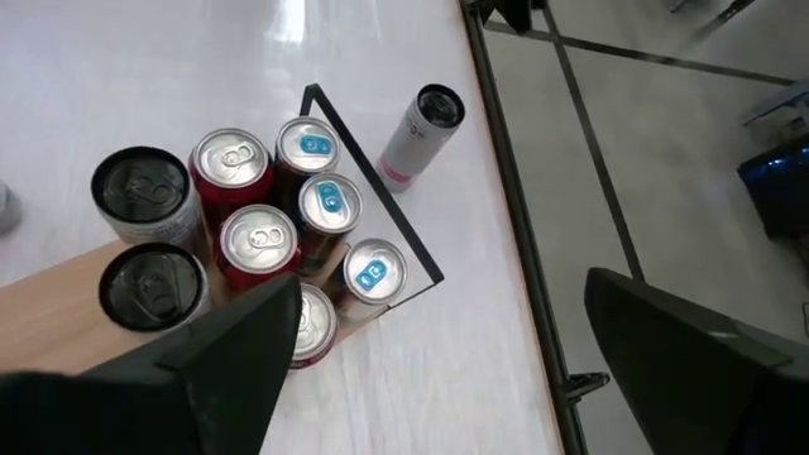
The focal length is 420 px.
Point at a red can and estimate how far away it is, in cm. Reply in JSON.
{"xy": [231, 159], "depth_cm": 32.0}
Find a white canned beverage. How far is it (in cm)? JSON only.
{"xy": [153, 285], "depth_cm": 24.3}
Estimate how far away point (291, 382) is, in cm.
42.9
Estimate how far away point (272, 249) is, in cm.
30.5
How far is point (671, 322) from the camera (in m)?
0.08
